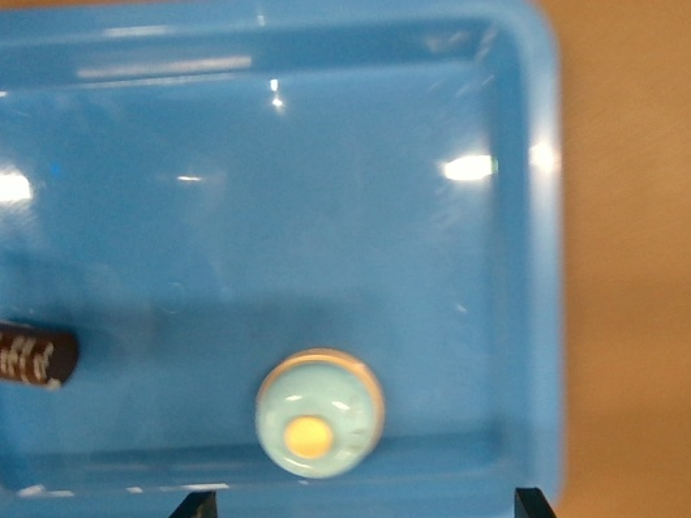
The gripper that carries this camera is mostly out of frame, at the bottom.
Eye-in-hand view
Prompt: Is the capacitor located at x=25, y=356 leftward or rightward of the gripper?
Response: Left.

Prompt: What's the tool-frame vertical offset between the gripper's line and the tray located at x=527, y=235?
Response: 8.8 centimetres up.

Prompt: Determine the lateral and vertical displacement of the end effector required to align it with the bell located at x=320, y=415 in the gripper's frame.
Response: 2.5 centimetres to the left, 0.5 centimetres up.

